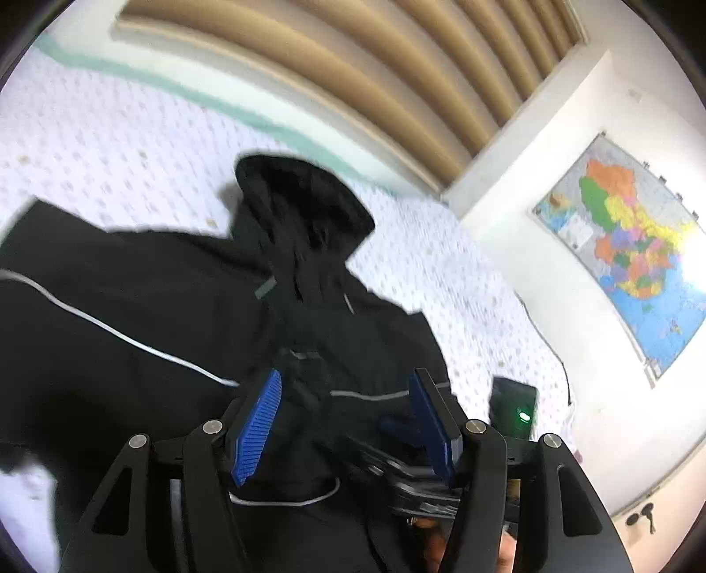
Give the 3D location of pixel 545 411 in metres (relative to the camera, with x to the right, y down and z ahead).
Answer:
(0.538, 0.305, 0.559)

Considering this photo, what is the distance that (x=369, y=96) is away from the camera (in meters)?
0.623

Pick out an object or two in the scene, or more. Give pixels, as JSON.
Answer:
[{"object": "white dotted bed", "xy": [110, 146]}]

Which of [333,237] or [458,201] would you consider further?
[458,201]

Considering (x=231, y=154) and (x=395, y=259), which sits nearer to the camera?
(x=231, y=154)

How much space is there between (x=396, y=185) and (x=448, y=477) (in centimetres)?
101.0

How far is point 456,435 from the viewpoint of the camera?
2.81 inches

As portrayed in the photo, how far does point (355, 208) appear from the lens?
1.489 ft

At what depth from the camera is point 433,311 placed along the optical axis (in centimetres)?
64.1

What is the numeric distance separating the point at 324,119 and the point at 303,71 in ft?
0.578

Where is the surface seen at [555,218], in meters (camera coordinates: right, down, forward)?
(0.842, -0.331, 0.842)

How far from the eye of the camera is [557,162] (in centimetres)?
77.4

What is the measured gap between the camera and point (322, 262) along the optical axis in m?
0.399

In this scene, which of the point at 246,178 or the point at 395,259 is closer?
the point at 246,178

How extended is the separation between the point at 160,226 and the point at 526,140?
117.0 cm

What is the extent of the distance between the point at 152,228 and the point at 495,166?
1.093 metres

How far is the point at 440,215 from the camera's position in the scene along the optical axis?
0.858 metres

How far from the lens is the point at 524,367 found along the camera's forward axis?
2.044ft
